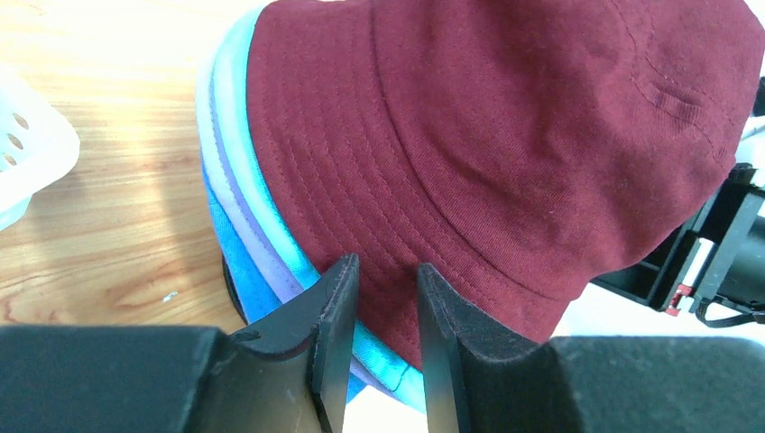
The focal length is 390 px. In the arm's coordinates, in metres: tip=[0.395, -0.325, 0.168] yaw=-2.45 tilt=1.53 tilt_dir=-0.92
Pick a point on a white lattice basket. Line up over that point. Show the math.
White lattice basket: pixel (38, 135)
Where the gripper would land: (387, 268)
Error right in the picture ≈ -0.124 m
Error up in the picture ≈ 0.046 m
Picture right, in the arm's axes = (cos(yaw), sin(yaw)) = (cos(-2.45), sin(-2.45)) = (-0.770, -0.638)
Picture up, in the arm's axes = (-sin(yaw), cos(yaw)) = (0.638, -0.770)
Move = error right × picture right + error up × picture up = -0.124 × (-0.770, -0.638) + 0.046 × (0.638, -0.770) = (0.125, 0.044) m
Goal = tip + move = (0.395, -0.325) + (0.125, 0.044) = (0.520, -0.281) m
Length of the move = √(0.125² + 0.044²) = 0.133 m
Lined up before moving (within 0.02 m)? 0.133 ≥ 0.02, so no
